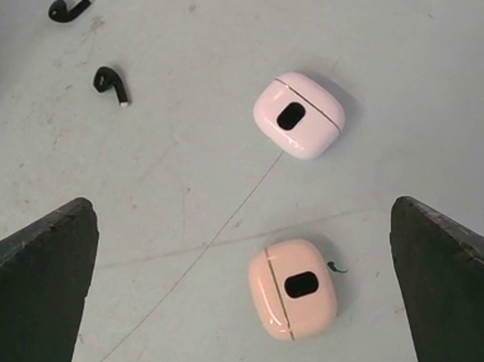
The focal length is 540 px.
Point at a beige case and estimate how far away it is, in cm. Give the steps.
Location: (292, 288)
Edge pixels: (279, 244), (305, 336)
Apparent span = sqrt((305 - 279)**2 + (336 - 244)**2) = 96 px
Physical span ~ 5.2 cm
Distance from the camera = focal length * physical span / apparent span = 540 * 5.2 / 96 = 29.2 cm
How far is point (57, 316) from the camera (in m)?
0.119
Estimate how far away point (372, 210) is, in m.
0.329
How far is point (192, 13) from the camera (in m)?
0.386
